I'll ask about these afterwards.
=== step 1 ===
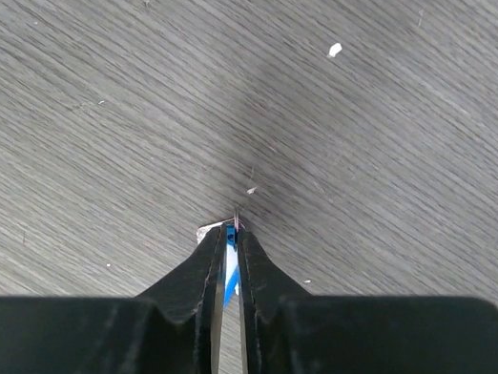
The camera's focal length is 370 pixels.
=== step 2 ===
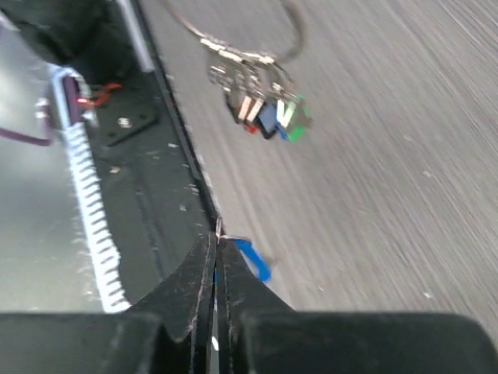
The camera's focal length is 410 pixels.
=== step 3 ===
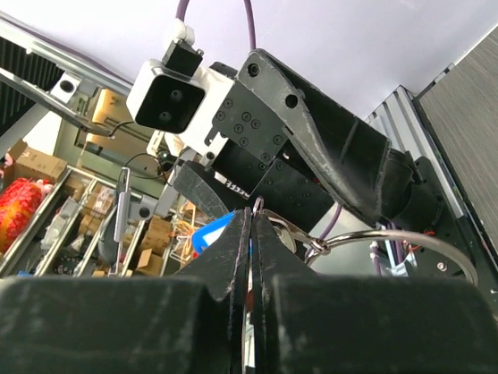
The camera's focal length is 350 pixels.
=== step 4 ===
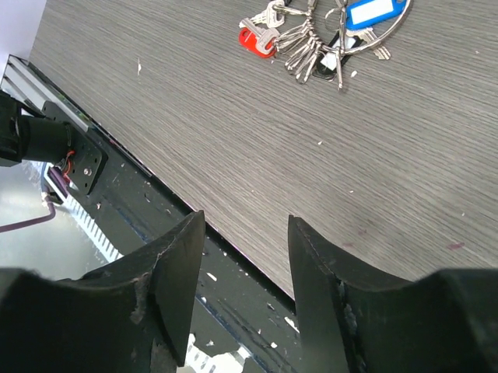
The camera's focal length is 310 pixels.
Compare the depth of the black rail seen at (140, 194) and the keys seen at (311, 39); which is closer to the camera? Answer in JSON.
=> {"estimate": "keys"}
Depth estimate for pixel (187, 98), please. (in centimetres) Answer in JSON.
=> {"estimate_cm": 34.7}
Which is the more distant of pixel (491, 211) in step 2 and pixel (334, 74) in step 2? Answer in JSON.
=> {"estimate": "pixel (334, 74) in step 2"}
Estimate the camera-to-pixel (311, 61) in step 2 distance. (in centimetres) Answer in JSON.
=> {"estimate_cm": 39.8}
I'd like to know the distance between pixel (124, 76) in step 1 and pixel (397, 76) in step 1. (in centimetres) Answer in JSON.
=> {"estimate_cm": 10.2}
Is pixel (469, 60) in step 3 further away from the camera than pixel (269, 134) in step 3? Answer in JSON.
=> {"estimate": true}
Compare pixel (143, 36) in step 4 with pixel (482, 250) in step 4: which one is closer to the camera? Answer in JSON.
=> {"estimate": "pixel (482, 250) in step 4"}
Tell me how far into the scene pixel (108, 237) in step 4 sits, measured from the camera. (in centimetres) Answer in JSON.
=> {"estimate_cm": 40.8}
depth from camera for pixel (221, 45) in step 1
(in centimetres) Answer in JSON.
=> {"estimate_cm": 13.8}
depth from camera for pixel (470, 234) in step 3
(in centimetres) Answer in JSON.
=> {"estimate_cm": 41.6}
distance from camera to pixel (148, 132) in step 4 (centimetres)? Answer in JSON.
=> {"estimate_cm": 37.8}
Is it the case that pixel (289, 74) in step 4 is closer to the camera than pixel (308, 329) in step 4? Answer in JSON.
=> {"estimate": false}
